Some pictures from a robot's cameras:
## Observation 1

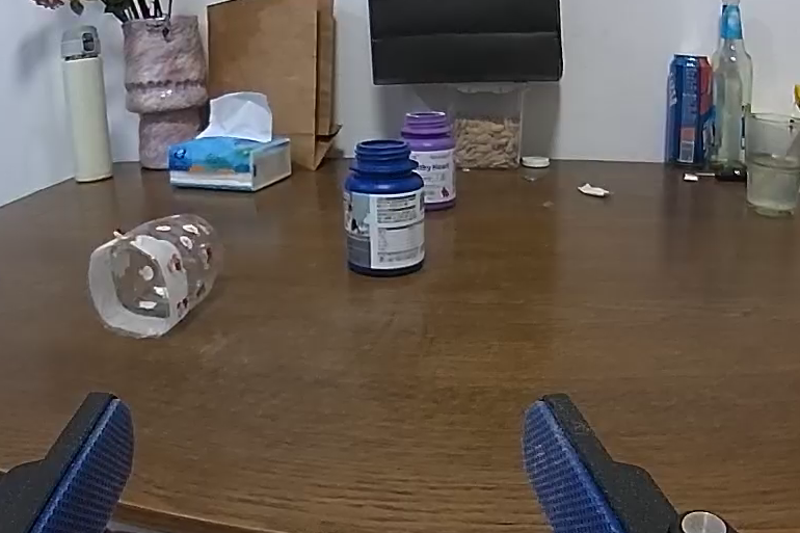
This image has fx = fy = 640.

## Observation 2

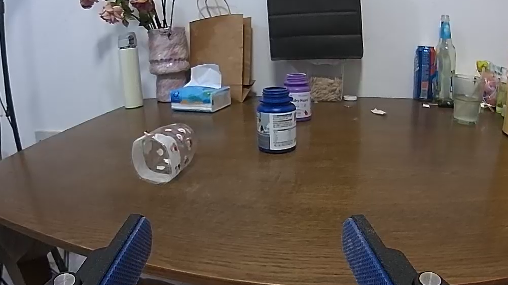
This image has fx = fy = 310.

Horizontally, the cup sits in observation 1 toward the right.
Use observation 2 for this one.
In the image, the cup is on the left.
